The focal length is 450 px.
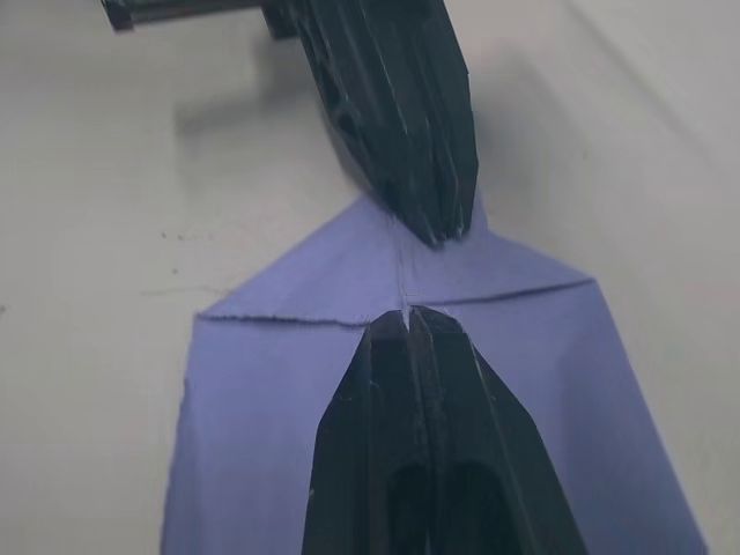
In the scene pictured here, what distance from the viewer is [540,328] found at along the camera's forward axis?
0.356 feet

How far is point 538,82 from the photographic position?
16.8cm

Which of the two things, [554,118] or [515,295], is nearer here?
[515,295]

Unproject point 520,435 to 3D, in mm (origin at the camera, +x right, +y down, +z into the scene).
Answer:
(21, 22, 62)

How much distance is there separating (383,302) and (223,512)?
0.06 metres

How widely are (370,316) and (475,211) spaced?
5.0cm

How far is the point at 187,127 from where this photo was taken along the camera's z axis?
0.15 meters

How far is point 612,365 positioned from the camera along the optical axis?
0.11 m

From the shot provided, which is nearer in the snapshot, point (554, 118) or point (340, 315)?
point (340, 315)

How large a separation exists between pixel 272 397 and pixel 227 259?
0.142 feet

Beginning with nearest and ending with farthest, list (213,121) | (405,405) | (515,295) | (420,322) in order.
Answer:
(405,405) → (420,322) → (515,295) → (213,121)

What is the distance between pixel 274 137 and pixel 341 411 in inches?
4.20

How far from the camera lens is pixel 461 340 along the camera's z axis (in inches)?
3.00

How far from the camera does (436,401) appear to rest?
0.212ft

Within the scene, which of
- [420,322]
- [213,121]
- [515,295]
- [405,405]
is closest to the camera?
[405,405]

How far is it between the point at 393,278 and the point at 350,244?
0.049 feet

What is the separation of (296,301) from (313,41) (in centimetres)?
6.3

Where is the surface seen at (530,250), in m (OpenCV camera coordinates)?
(0.043, -0.006, 0.120)

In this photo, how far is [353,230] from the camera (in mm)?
121

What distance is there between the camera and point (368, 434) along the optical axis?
0.06 meters

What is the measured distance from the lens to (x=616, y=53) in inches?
7.14

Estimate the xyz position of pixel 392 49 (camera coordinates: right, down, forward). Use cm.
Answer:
(0.5, -5.1, 10.2)

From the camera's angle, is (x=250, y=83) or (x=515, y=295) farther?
(x=250, y=83)
